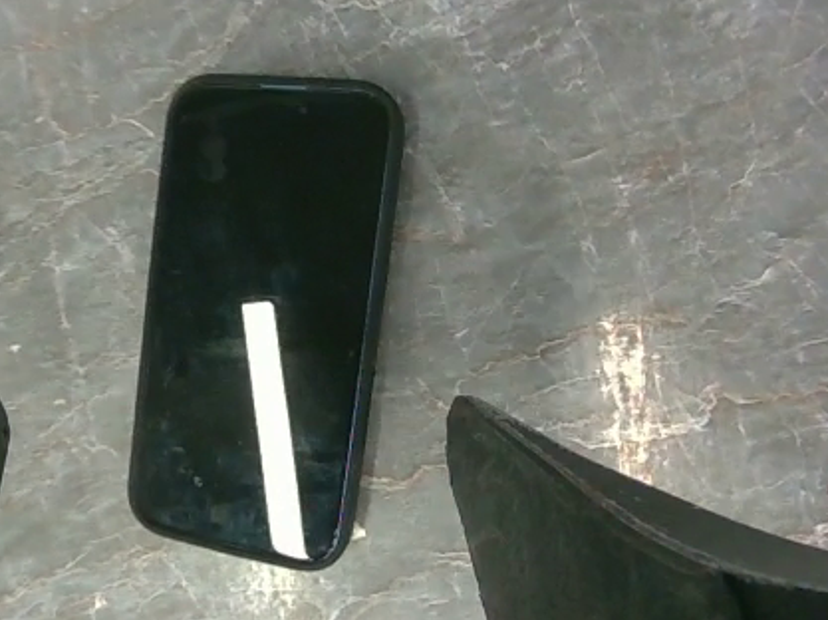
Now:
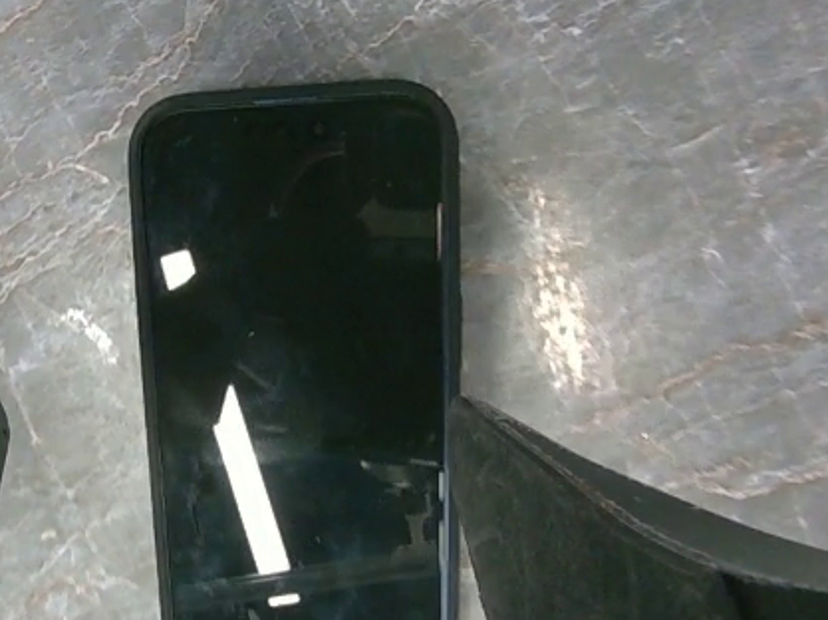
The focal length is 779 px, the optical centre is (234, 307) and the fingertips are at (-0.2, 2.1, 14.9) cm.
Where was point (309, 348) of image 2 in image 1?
[273, 274]
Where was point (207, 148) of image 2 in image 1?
[223, 115]
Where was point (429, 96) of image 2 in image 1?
[386, 97]
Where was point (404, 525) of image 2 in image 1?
[323, 422]
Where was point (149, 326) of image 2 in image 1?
[160, 247]
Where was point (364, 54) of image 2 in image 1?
[349, 65]
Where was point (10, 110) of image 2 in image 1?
[94, 75]
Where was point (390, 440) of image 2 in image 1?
[321, 353]
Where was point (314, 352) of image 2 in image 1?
[276, 279]
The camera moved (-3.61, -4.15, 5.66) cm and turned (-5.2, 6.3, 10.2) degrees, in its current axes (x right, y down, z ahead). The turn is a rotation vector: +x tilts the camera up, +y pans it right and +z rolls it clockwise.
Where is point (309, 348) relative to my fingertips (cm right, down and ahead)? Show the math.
In image 1: (273, 274)
Lens distortion: small
Corrected for the turn = (273, 274) rotated by (5.2, -6.3, -10.2) degrees = (175, 204)
Parallax in y = 204 − 348 = -144 px
Pixels from centre = 204 − 307 = -103 px
Depth = (focal length × move down − pixels from centre × move ahead) / parallax = (779 × (-4.15) − (-103) × 5.66) / (-144) = (-3232.85 − (-582.98)) / (-144) = -2649.87 / (-144) = 18.4 cm
Right of the camera = (x − centre x) × depth / focal length = (309 − 234) × 18.4 / 779 = 1.8 cm
Down from the camera = (y − centre y) × depth / focal length = (348 − 307) × 18.4 / 779 = 1.0 cm
Offset = (right, down, depth) − fingertips = (1.8, 1.0, 18.4) − (-0.2, 2.1, 14.9) = (2.0, -1.1, 3.5) cm
Between the fingers? no
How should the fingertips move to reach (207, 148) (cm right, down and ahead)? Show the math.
In image 1: (223, 115)
Lens distortion: small
Corrected for the turn = (223, 115) rotated by (5.2, -6.3, -10.2) degrees = (94, 49)
Parallax in x = 94 − 207 = -113 px
Pixels from centre = 94 − 234 = -140 px
Depth = (focal length × move right − pixels from centre × move ahead) / parallax = (779 × (-3.61) − (-140) × 5.66) / (-113) = (-2812.19 − (-792.4)) / (-113) = -2019.79 / (-113) = 17.9 cm
Right of the camera = (x − centre x) × depth / focal length = (207 − 234) × 17.9 / 779 = -0.6 cm
Down from the camera = (y − centre y) × depth / focal length = (148 − 307) × 17.9 / 779 = -3.7 cm
Offset = (right, down, depth) − fingertips = (-0.6, -3.7, 17.9) − (-0.2, 2.1, 14.9) = (-0.4, -5.8, 3.0) cm
Between the fingers? no
